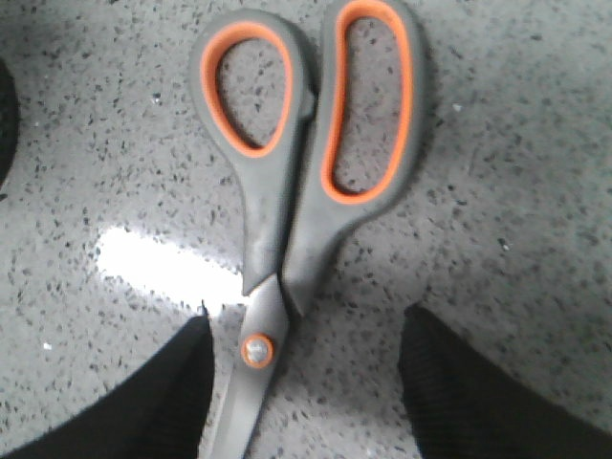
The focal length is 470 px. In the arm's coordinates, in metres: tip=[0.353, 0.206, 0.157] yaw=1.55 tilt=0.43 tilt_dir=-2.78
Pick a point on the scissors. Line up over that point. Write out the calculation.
Scissors: pixel (298, 212)
Where the gripper would land: (333, 317)
Gap right in the image ≈ -0.009 m
Gap up in the image ≈ 0.036 m
Image right, in the arm's axes = (cos(yaw), sin(yaw)) = (cos(1.55), sin(1.55)) = (0.021, 1.000)
Image up, in the arm's axes = (-sin(yaw), cos(yaw)) = (-1.000, 0.021)
Move = gap right × image right + gap up × image up = -0.009 × (0.021, 1.000) + 0.036 × (-1.000, 0.021) = (-0.036, -0.008) m
Goal = tip + move = (0.353, 0.206) + (-0.036, -0.008) = (0.317, 0.198) m
Distance to move = √((-0.036)² + (-0.008)²) = 0.037 m
Already lined up (within 0.02 m)? 0.037 ≥ 0.02, so no
